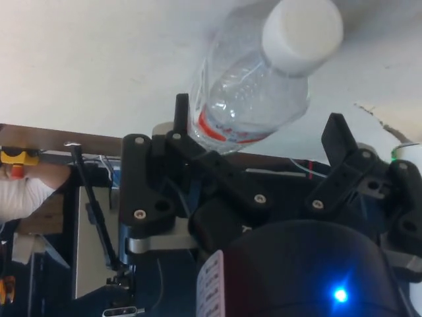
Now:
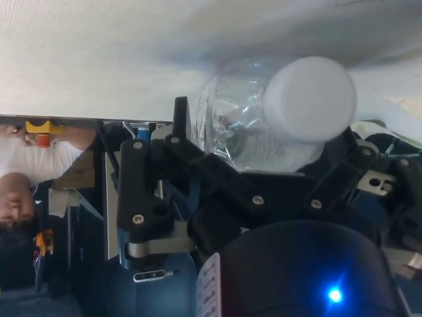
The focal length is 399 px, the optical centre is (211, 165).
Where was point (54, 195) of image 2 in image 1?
[19, 240]
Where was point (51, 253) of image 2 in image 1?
[11, 301]
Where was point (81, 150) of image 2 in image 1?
[53, 189]
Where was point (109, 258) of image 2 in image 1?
[76, 298]
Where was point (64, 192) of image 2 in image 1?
[29, 238]
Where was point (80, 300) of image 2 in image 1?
out of view
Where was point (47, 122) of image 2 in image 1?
[23, 153]
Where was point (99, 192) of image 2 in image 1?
[67, 238]
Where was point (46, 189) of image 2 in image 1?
[12, 232]
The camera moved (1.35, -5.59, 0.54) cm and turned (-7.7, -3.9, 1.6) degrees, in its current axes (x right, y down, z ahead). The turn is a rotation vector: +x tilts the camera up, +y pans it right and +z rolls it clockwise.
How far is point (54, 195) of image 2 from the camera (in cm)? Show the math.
In image 1: (19, 240)
Lens distortion: small
With the camera's turn undone = (19, 240) rotated by (7.7, 3.9, -1.6) degrees = (56, 189)
Shift in y = 189 − 195 = -6 px, too small to triangulate
Depth ≈ 324.7 cm
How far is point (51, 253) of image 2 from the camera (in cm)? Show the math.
In image 1: (11, 301)
Lens distortion: small
With the camera's turn undone = (11, 301) rotated by (7.7, 3.9, -1.6) degrees = (53, 245)
Shift in y = 245 − 253 = -8 px, too small to triangulate
Depth ≈ 302.5 cm
